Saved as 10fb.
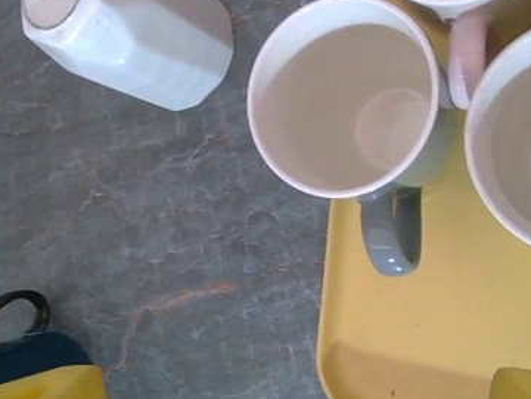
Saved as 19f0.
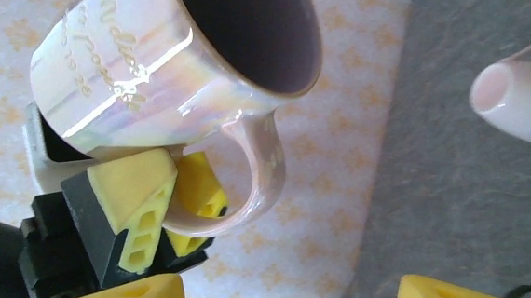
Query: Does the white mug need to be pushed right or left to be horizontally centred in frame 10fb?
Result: Right
